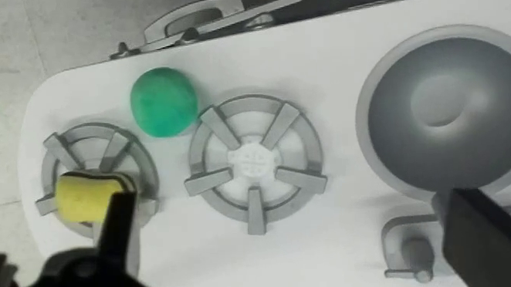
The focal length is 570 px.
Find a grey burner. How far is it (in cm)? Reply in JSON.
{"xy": [260, 166], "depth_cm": 57.8}
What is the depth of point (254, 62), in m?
0.559
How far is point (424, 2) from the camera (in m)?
0.504
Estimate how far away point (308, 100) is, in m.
0.556
